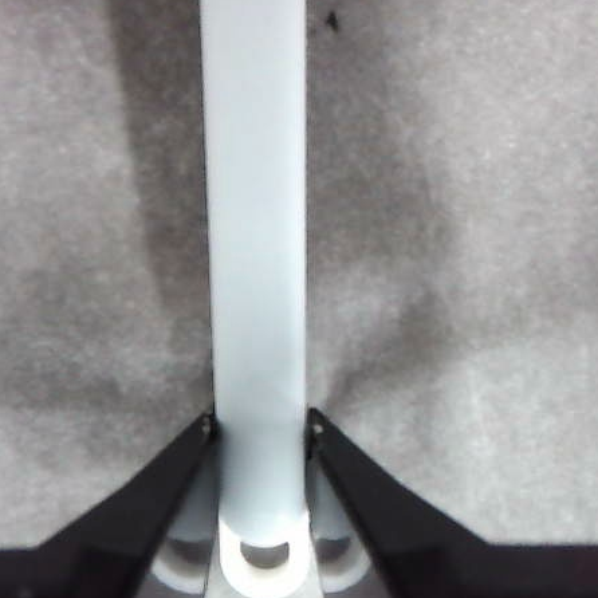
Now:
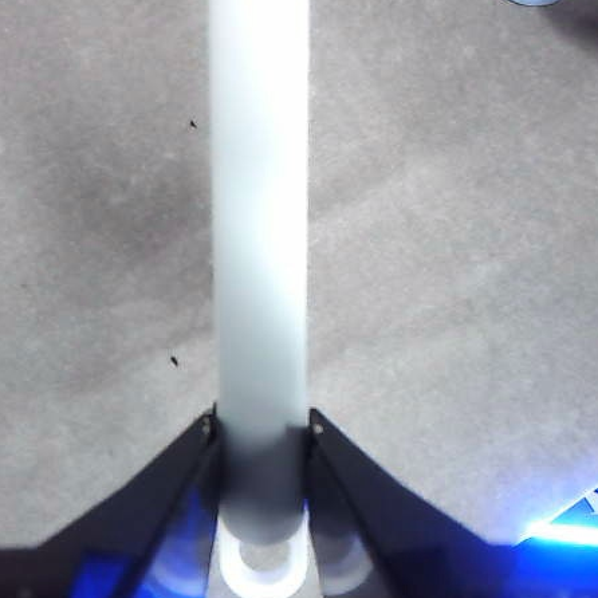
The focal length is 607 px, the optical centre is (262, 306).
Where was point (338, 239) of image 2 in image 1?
[558, 385]
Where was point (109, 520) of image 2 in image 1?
on the gripper
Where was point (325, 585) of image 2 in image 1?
moved
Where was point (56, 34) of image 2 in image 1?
out of view
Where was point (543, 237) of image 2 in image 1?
out of view
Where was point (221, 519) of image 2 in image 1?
moved
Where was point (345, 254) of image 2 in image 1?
[560, 420]
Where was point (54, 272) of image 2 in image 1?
out of view
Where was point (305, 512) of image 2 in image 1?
moved
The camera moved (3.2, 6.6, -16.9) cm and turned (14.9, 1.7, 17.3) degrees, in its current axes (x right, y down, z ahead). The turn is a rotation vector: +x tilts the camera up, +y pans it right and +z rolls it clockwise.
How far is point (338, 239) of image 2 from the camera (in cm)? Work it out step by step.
In image 1: (558, 385)
Lens distortion: small
With the camera's turn undone = (558, 385) rotated by (-14.9, -1.7, -17.3) degrees = (585, 454)
Shift in x = 585 − 338 = 247 px
Pixels from centre = 585 − 262 = 323 px
Depth = (focal length × move right − pixels from centre × move ahead) ÷ shift = (607 × 3.2 − 323 × (-16.9)) ÷ 247 = (1942.4 − (-5458.7)) ÷ 247 = 7401.1 ÷ 247 = 30.0 cm
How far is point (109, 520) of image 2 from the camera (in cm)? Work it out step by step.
In image 1: it moves with the camera, so can't triangulate
Depth ≈ 8.6 cm
